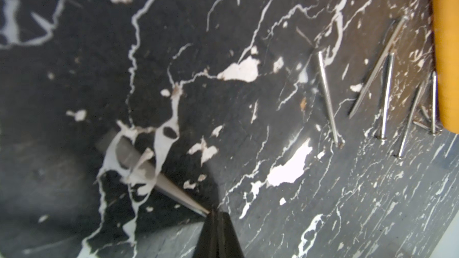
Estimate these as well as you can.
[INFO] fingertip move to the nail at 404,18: Right by 5.0 in; up by 3.8 in; forward by 2.8 in
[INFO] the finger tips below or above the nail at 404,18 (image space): Below
